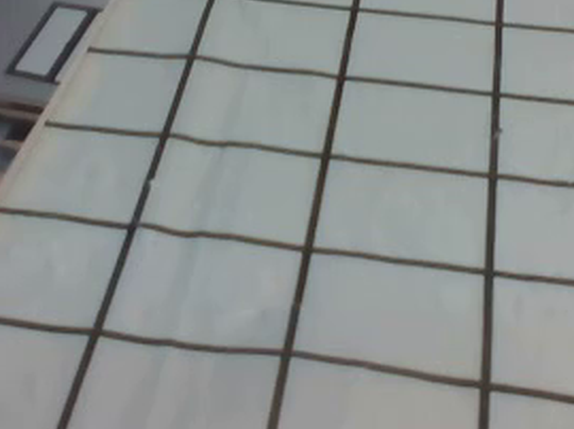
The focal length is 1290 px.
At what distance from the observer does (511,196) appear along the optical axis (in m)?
0.37

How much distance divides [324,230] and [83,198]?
0.07 m

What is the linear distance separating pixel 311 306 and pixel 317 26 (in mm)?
129

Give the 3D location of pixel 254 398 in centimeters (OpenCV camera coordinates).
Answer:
(-0.8, 4.4, 31.0)

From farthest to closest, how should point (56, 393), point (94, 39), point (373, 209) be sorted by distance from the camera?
point (94, 39)
point (373, 209)
point (56, 393)

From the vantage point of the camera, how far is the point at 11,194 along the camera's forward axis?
35.9 centimetres

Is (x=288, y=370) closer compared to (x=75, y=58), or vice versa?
(x=288, y=370)

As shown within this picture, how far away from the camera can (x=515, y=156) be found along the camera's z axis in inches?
15.05

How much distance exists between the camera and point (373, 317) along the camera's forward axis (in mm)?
332

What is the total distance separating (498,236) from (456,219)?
0.50 inches

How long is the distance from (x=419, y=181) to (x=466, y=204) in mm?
16

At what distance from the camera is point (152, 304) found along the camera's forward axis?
33.2 centimetres

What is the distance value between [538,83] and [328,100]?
0.07 metres

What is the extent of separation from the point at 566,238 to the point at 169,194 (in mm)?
111

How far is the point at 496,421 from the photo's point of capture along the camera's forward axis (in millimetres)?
309

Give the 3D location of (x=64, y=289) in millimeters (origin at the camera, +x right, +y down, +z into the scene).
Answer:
(-58, 20, 334)

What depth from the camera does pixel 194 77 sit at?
0.40 meters

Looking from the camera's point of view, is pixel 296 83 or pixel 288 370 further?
pixel 296 83

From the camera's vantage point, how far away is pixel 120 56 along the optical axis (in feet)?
1.35

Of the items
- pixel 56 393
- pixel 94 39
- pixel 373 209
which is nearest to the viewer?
pixel 56 393

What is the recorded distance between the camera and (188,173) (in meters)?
0.37

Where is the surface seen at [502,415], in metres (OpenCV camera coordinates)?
(0.051, 0.048, 0.310)

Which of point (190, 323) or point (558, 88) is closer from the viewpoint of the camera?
point (190, 323)
